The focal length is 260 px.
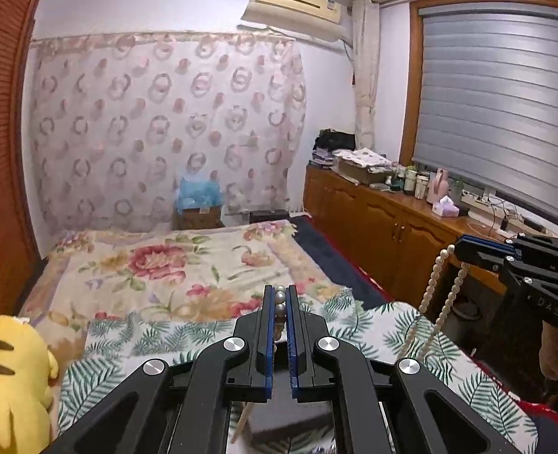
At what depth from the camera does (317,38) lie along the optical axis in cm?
189.4

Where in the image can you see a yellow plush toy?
[7,384]

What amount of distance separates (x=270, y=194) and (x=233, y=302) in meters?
1.494

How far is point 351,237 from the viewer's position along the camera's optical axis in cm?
189.9

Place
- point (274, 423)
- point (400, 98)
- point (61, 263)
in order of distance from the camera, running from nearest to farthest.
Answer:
point (274, 423), point (61, 263), point (400, 98)

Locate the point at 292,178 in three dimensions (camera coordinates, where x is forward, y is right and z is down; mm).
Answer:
(2347, 119, -439)

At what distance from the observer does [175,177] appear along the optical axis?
191.7cm

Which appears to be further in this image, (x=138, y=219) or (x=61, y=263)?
(x=138, y=219)

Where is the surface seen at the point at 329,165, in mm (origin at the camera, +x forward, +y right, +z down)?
(2150, 432, -530)

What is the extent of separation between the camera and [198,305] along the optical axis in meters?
0.856

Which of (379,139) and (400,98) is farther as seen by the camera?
(379,139)

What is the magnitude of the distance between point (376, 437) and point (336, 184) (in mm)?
2059

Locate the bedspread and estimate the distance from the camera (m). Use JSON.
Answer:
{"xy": [180, 266], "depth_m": 1.075}

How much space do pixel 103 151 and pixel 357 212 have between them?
1.957 metres

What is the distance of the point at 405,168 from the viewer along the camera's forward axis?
178.3cm

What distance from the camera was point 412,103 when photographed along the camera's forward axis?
1671 millimetres

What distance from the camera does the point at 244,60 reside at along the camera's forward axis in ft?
5.753

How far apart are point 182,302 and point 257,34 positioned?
2.027 meters

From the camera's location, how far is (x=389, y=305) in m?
0.510
